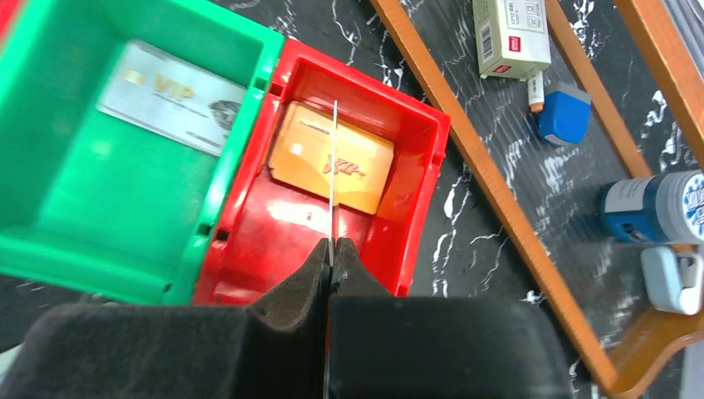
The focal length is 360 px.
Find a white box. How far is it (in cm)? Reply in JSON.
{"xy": [509, 20], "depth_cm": 29.9}
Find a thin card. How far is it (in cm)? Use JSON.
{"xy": [164, 95], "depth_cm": 25.6}
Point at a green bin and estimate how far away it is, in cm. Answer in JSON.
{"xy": [113, 193], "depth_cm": 24.6}
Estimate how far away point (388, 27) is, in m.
0.302
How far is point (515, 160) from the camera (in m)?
0.351
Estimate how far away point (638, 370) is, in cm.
33.8
